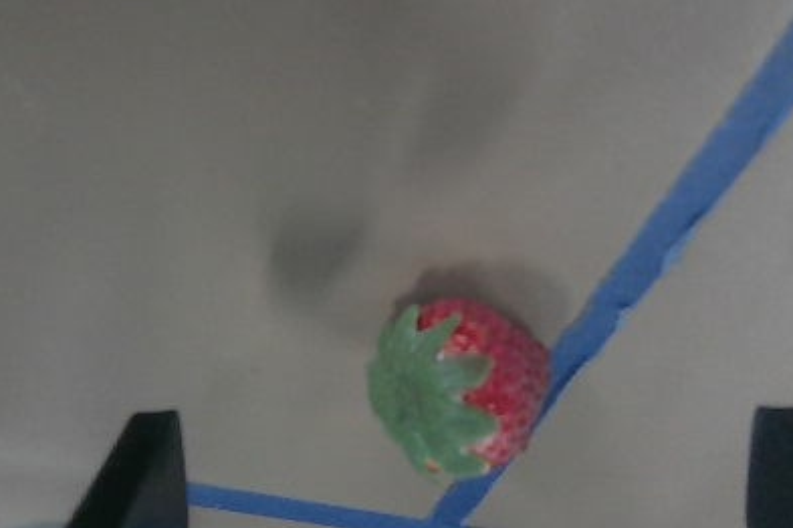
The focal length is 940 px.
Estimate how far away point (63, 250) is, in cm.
16.5
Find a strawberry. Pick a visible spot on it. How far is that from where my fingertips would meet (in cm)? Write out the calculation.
Where the fingertips would meet: at (462, 433), depth ~ 15.9 cm
Strawberry: at (457, 373), depth ~ 15.9 cm
Ahead = object depth - fingertip depth = 15.9 - 15.9 = 0.0 cm
Right of the fingertips ~ -0.1 cm
Down from the fingertips ~ -1.0 cm
Distance = sqrt(ahead**2 + right**2 + down**2) = sqrt(0.0**2 + (-0.1)**2 + (-1.0)**2) = 1.0 cm
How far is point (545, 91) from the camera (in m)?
0.147
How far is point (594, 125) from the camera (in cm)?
15.2
